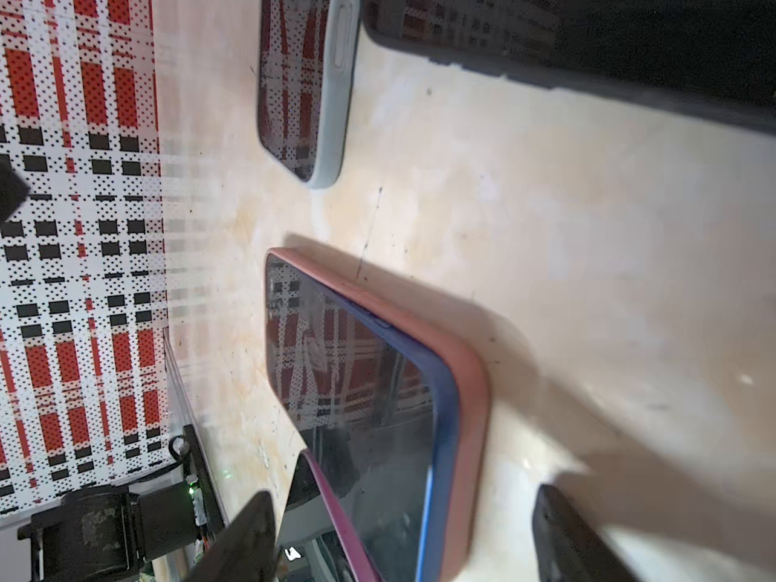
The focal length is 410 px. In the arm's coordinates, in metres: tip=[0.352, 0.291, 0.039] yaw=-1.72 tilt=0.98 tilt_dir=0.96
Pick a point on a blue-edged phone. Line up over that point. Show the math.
Blue-edged phone: at (367, 391)
Where the gripper would land: (445, 493)
Gap right in the image ≈ -0.032 m
Gap up in the image ≈ 0.017 m
Image right, in the arm's axes = (cos(yaw), sin(yaw)) = (cos(-1.72), sin(-1.72)) = (-0.149, -0.989)
Image up, in the arm's axes = (-sin(yaw), cos(yaw)) = (0.989, -0.149)
Move = gap right * image right + gap up * image up = -0.032 * (-0.149, -0.989) + 0.017 * (0.989, -0.149) = (0.022, 0.029) m
Target = tip + move = (0.352, 0.291) + (0.022, 0.029) = (0.374, 0.320) m
Distance to move = sqrt(0.022^2 + 0.029^2) = 0.036 m
Lined up to begin with (within 0.02 m)? 0.036 >= 0.02, so no
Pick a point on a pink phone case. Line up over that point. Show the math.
Pink phone case: at (455, 353)
Where the gripper would land: (445, 493)
Gap right in the image ≈ -0.003 m
Gap up in the image ≈ 0.032 m
Image right, in the arm's axes = (cos(yaw), sin(yaw)) = (cos(-1.72), sin(-1.72)) = (-0.149, -0.989)
Image up, in the arm's axes = (-sin(yaw), cos(yaw)) = (0.989, -0.149)
Move = gap right * image right + gap up * image up = -0.003 * (-0.149, -0.989) + 0.032 * (0.989, -0.149) = (0.032, -0.002) m
Target = tip + move = (0.352, 0.291) + (0.032, -0.002) = (0.384, 0.289) m
Distance to move = sqrt(0.032^2 + (-0.002)^2) = 0.032 m
Lined up to begin with (within 0.02 m)? 0.032 >= 0.02, so no
